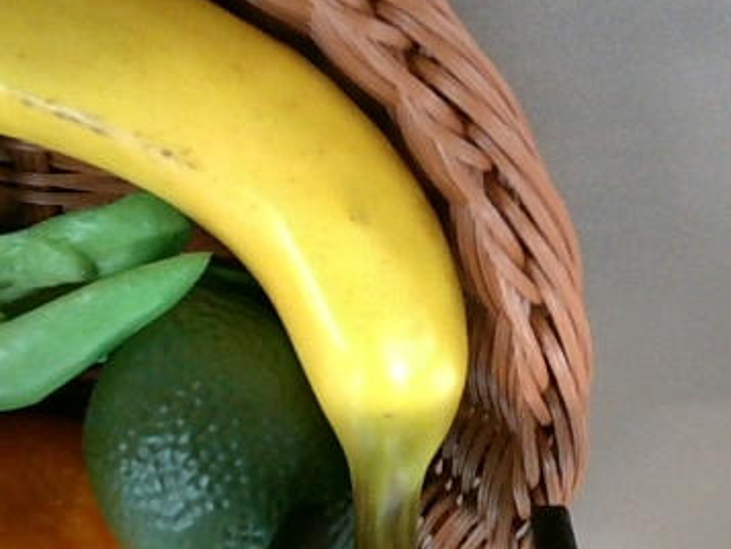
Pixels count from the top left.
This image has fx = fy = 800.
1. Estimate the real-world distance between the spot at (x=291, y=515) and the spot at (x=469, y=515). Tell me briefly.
~4.4 centimeters
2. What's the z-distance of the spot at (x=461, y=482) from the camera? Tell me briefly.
It's roughly 18.5 centimeters from the lens.
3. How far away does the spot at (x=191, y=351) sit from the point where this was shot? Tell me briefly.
The camera is 16.5 centimeters from the spot at (x=191, y=351).
